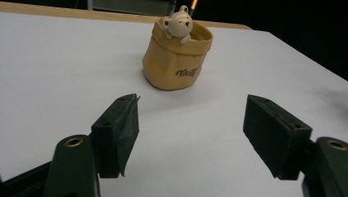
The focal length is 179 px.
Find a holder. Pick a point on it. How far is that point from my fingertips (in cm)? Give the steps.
Where the fingertips would meet: at (189, 110), depth ≈ 11.4 cm
Holder: at (176, 56), depth ≈ 21.5 cm
Forward = object depth - fingertip depth = 21.5 - 11.4 = 10.1 cm
Right of the fingertips ≈ -0.6 cm
Down from the fingertips ≈ -5.9 cm
Total distance = √(forward² + right² + down²) = √(10.1² + (-0.6)² + (-5.9)²) = 11.7 cm
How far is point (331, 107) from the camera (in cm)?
35.4
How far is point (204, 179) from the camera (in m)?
0.169
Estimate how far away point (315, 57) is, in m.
0.714
